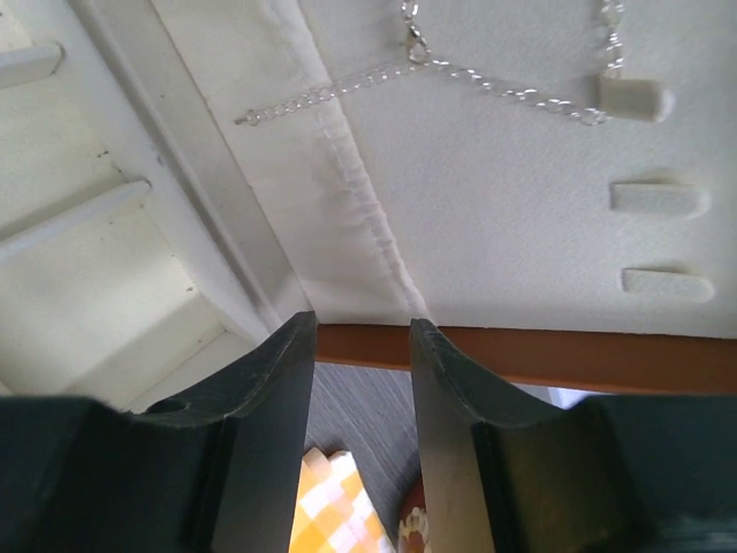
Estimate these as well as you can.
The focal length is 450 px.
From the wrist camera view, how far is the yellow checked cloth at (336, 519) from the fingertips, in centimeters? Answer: I estimate 20.4cm.
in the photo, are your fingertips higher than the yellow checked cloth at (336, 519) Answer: Yes.
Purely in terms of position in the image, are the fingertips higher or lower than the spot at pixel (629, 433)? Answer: The fingertips are higher in the image.
